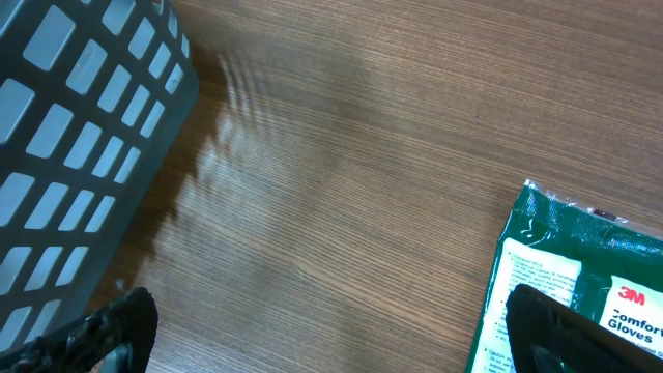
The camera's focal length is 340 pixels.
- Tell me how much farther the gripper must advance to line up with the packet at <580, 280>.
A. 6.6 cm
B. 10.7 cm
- B
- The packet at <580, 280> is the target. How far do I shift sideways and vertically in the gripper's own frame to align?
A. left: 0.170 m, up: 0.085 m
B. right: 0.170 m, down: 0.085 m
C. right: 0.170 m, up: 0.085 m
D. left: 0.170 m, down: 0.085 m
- B
